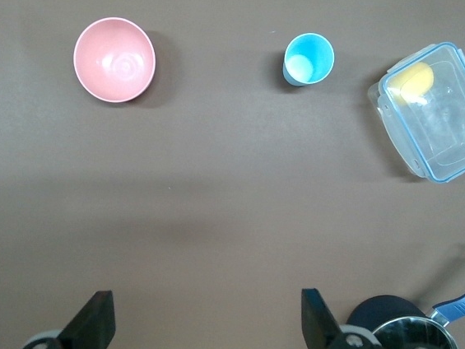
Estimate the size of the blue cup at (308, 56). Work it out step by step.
Physical span ≈ 8.8 cm
Edge pixels: (308, 33), (308, 84)
Apparent span = 84 − 33 = 51 px
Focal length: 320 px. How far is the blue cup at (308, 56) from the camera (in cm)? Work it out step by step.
Depth = focal length × physical span ÷ apparent span = 320 × 8.8 ÷ 51 = 55.2 cm
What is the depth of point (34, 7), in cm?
55.9
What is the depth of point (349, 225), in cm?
59.8
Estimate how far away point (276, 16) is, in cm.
55.8
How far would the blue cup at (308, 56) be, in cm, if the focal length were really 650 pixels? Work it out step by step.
Depth = focal length × physical span ÷ apparent span = 650 × 8.8 ÷ 51 = 112.2 cm
